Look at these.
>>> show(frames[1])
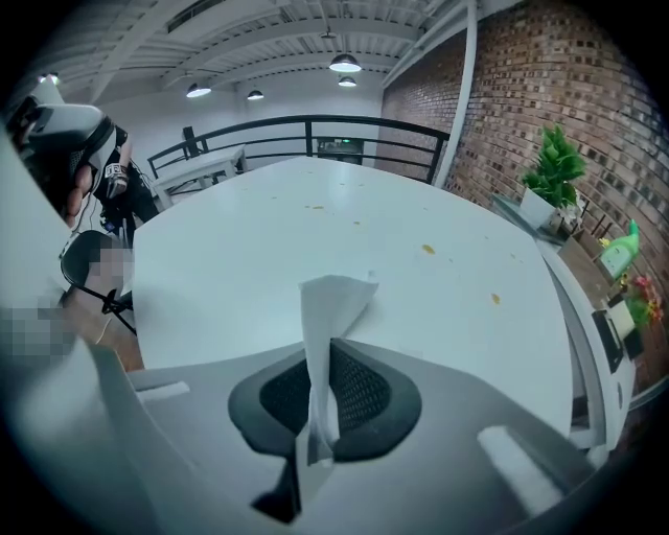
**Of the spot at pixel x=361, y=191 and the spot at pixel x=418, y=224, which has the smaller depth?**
the spot at pixel x=418, y=224

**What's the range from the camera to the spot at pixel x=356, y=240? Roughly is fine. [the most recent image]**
18 cm

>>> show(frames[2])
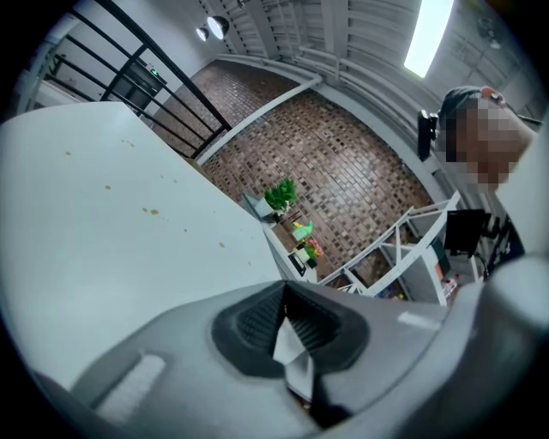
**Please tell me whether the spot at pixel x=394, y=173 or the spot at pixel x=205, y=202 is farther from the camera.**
the spot at pixel x=394, y=173

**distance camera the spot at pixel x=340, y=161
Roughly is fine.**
126 cm

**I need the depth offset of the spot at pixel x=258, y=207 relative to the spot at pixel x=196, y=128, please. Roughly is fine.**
-123 cm

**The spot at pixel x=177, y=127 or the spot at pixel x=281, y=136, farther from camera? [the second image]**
the spot at pixel x=177, y=127

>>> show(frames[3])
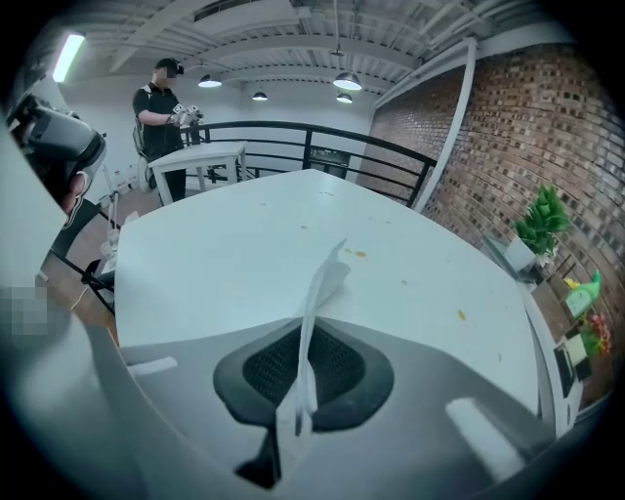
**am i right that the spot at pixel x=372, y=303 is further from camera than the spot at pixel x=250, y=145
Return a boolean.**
false

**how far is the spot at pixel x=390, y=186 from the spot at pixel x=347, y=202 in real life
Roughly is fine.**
296 cm

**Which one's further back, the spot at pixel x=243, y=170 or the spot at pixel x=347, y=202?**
the spot at pixel x=243, y=170

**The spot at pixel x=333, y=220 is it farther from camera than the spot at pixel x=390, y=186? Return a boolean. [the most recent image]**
false

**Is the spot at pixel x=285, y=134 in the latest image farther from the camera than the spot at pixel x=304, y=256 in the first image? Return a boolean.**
true

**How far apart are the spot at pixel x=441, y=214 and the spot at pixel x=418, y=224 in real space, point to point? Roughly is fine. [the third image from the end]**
8 cm

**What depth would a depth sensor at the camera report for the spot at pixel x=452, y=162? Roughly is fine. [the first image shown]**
123 cm

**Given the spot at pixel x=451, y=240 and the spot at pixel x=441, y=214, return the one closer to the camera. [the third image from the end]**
the spot at pixel x=451, y=240

